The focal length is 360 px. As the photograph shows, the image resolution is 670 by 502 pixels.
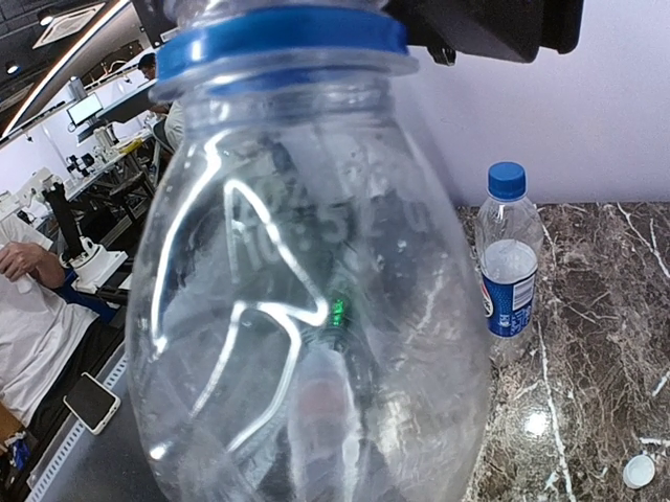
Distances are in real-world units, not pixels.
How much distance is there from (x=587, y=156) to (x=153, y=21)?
90.4 cm

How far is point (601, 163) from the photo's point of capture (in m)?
0.482

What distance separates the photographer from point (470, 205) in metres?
0.659

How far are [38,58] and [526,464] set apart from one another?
18.292 feet

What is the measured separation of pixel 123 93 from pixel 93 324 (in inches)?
125.93

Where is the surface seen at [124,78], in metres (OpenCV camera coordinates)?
(-2.080, -1.792, 3.025)

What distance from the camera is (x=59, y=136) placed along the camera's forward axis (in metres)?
2.525

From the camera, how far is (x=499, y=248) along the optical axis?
0.891ft

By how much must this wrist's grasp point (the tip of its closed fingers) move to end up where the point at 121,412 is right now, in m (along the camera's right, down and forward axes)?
(-0.334, 0.212, 0.392)

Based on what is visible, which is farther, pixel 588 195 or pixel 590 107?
pixel 588 195

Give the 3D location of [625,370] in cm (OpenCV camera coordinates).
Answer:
(33.3, 13.1, 28.6)

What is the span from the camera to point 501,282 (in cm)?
28.4

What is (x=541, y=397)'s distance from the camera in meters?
0.313

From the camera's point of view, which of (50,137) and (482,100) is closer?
(482,100)

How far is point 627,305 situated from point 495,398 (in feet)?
0.722

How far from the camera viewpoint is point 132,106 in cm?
72.2

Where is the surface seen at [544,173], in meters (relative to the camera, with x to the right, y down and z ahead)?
(0.390, -0.140, 0.546)

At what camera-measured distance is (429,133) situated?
60.3cm

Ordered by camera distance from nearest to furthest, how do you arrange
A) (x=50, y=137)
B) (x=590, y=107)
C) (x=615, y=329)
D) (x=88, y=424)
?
1. (x=615, y=329)
2. (x=590, y=107)
3. (x=88, y=424)
4. (x=50, y=137)

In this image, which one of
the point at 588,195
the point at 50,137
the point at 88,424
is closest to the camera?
the point at 88,424

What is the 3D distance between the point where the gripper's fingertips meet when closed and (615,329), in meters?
0.421

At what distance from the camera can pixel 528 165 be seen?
55.3 cm

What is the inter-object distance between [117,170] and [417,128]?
285.5 cm

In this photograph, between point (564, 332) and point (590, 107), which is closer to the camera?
point (564, 332)

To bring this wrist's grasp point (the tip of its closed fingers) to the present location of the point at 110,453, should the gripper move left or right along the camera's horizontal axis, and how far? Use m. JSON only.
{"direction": "left", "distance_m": 0.330}

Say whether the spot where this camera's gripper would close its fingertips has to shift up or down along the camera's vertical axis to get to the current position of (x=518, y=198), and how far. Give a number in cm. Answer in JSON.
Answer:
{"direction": "up", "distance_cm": 9.2}

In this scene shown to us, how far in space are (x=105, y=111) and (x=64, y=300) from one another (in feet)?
1.792
